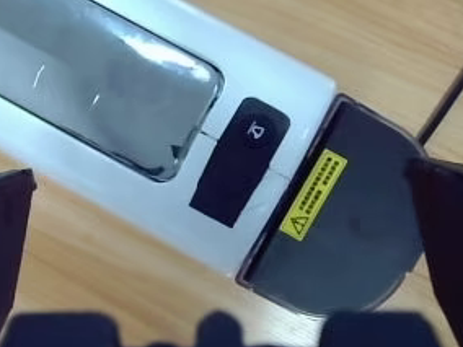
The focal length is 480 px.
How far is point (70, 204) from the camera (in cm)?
41.2
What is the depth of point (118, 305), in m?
0.410
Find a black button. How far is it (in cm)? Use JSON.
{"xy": [248, 142], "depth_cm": 18.6}
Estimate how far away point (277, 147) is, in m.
0.185
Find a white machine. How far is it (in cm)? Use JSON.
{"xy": [155, 109], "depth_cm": 18.6}
